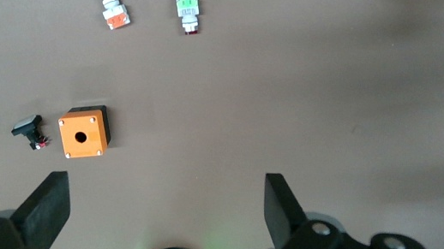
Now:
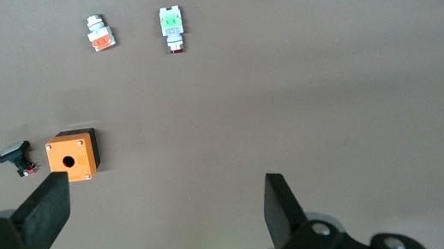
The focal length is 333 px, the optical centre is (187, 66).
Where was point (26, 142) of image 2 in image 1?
[38, 116]
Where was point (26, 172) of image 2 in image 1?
[38, 145]
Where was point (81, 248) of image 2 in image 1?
[90, 220]
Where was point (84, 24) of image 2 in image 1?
[99, 1]
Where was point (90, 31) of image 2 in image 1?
[105, 8]
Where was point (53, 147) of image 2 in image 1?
[66, 122]
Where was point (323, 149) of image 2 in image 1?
[331, 135]
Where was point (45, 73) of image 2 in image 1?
[59, 49]
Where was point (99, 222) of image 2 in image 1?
[107, 196]
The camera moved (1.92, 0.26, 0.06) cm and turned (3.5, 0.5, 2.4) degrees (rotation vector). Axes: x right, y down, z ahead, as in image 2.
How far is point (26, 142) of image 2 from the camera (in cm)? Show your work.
Same point in image 1: (38, 116)
Lens distortion: small
With the camera's turn undone = (38, 116) rotated by (-3.5, -0.5, -2.4) degrees = (35, 144)
Parallax in x = 35 − 26 = 9 px, too small to triangulate
Depth ≈ 64.5 cm
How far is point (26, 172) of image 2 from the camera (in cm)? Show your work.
Same point in image 1: (38, 145)
Lens distortion: small
With the camera's turn undone = (38, 145) rotated by (-3.5, -0.5, -2.4) degrees = (36, 174)
Parallax in x = 36 − 26 = 10 px
Pixels from centre = 36 − 187 = -151 px
Depth = (focal length × move right − pixels from centre × move ahead) ÷ parallax = (333 × 1.92 − (-151) × 0.06) ÷ 10 = (639.36 − (-9.06)) ÷ 10 = 648.42 ÷ 10 = 64.8 cm
